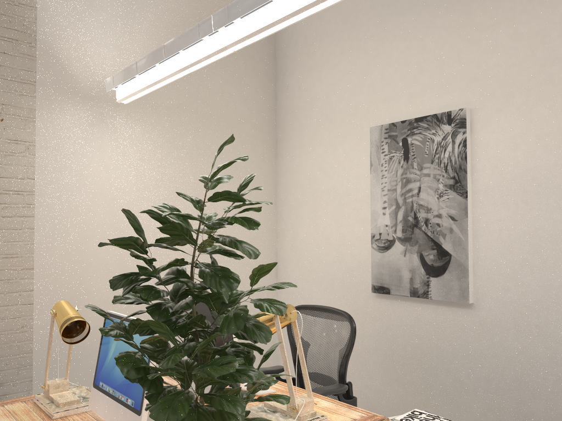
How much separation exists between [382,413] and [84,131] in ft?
9.21

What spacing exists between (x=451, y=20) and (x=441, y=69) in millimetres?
306

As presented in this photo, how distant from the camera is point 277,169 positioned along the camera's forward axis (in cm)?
431

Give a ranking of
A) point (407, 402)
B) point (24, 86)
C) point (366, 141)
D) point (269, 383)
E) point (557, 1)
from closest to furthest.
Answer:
point (269, 383) → point (557, 1) → point (24, 86) → point (407, 402) → point (366, 141)

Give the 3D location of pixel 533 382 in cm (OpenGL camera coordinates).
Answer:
(139, -91, -267)

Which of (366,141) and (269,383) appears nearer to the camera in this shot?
(269,383)

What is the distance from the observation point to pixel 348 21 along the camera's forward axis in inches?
147

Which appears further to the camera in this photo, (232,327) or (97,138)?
(97,138)

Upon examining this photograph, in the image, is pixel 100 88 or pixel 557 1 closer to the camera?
pixel 557 1

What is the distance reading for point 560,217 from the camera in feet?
8.49

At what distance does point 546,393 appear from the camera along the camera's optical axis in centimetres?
262

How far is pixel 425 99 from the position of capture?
3.21 meters

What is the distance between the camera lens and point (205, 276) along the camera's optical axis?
42.7 inches

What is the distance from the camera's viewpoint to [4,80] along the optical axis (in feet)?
9.56

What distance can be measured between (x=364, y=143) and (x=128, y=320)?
2246 mm

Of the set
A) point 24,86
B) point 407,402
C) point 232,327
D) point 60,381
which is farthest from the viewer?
point 407,402

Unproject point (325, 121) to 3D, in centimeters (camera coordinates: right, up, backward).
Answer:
(36, 77, -389)

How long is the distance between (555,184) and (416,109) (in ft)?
3.35

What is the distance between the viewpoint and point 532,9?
2712mm

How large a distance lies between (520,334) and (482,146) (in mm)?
1107

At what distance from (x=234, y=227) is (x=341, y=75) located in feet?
4.85

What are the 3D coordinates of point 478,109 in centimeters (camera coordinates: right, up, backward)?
(119, 66, -294)

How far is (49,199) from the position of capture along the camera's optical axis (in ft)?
10.1
